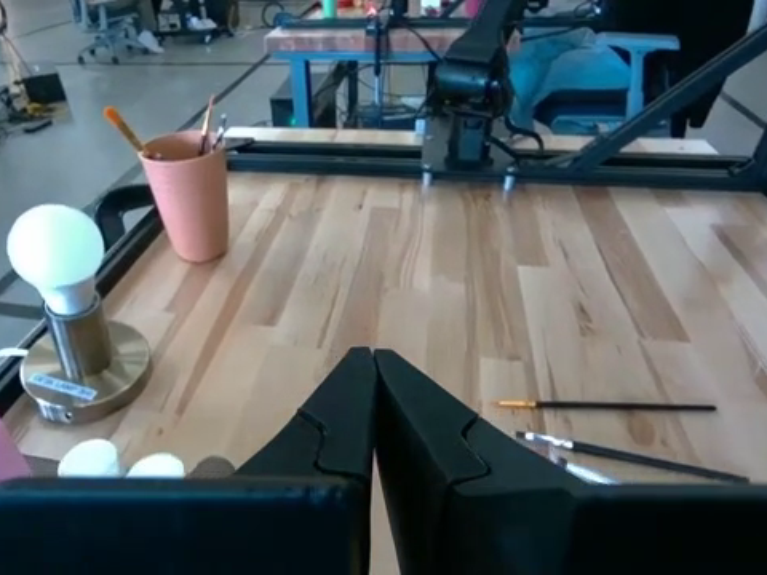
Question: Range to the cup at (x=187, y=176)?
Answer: approximately 49.5 cm

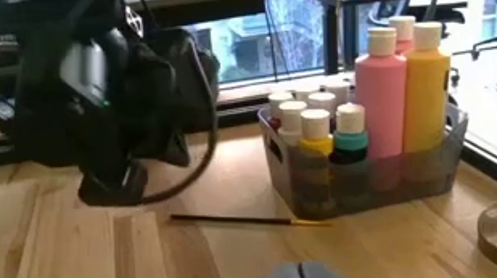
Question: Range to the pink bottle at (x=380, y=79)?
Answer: approximately 50.0 cm

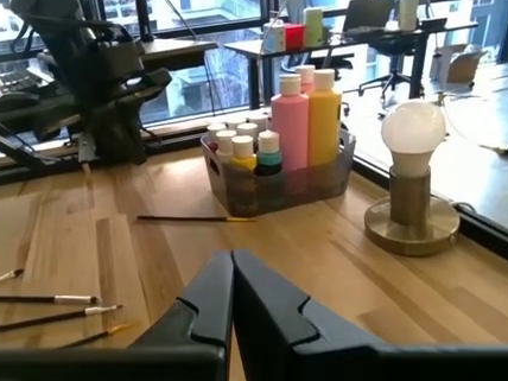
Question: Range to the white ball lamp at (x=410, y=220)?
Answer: approximately 42.0 cm

